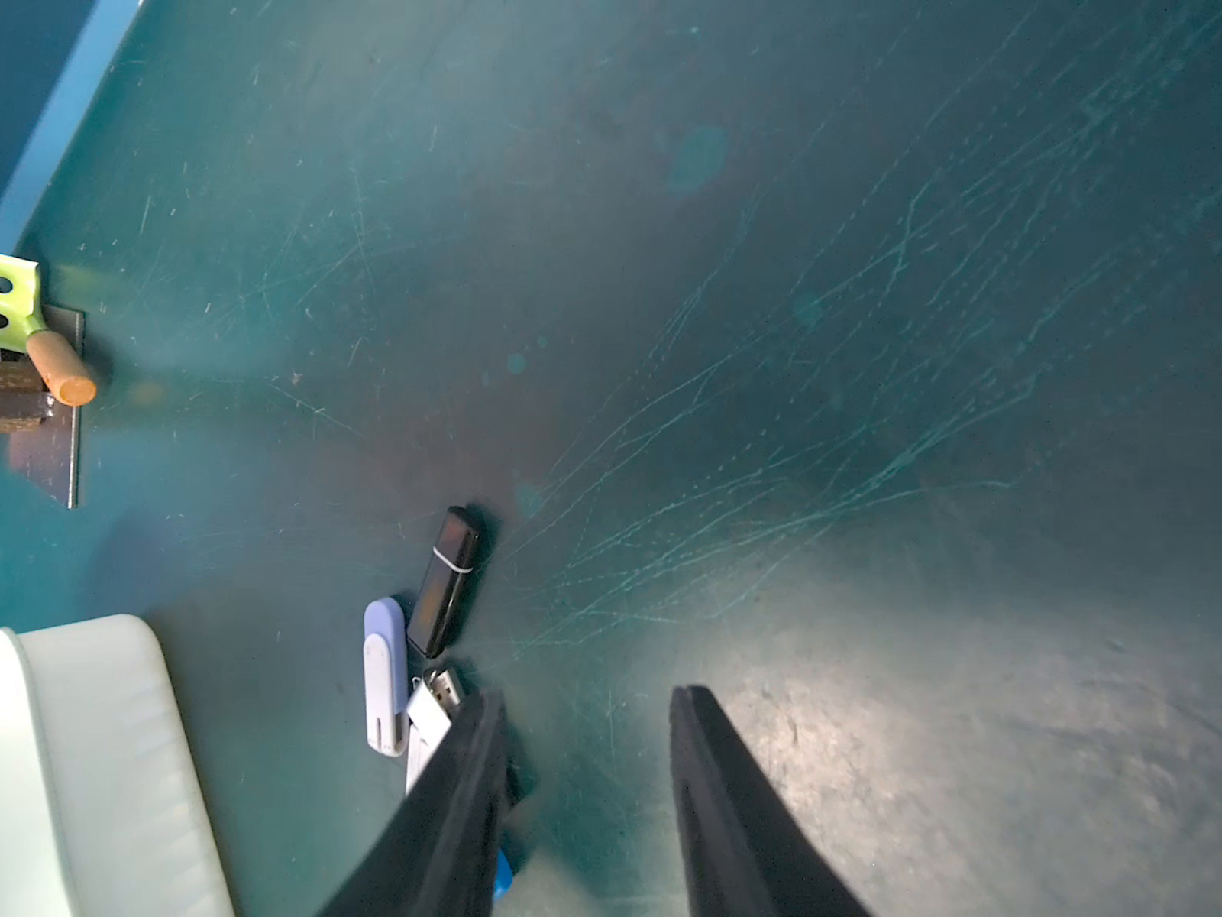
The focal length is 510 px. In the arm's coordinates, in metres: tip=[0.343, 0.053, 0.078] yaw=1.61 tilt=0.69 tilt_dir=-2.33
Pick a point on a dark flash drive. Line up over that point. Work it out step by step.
Dark flash drive: at (456, 545)
Where the gripper would land: (695, 618)
Offset right in the picture ≈ -0.090 m
Offset up in the picture ≈ 0.013 m
Picture right, in the arm's axes = (cos(yaw), sin(yaw)) = (cos(1.61), sin(1.61)) = (-0.039, 0.999)
Picture up, in the arm's axes = (-sin(yaw), cos(yaw)) = (-0.999, -0.039)
Move = offset right · picture right + offset up · picture up = -0.090 · (-0.039, 0.999) + 0.013 · (-0.999, -0.039) = (-0.009, -0.090) m
Goal = tip + move = (0.343, 0.053) + (-0.009, -0.090) = (0.334, -0.037) m
Length of the move = √((-0.009)² + (-0.090)²) = 0.090 m
Lined up to begin with (within 0.02 m)? 0.090 ≥ 0.02, so no
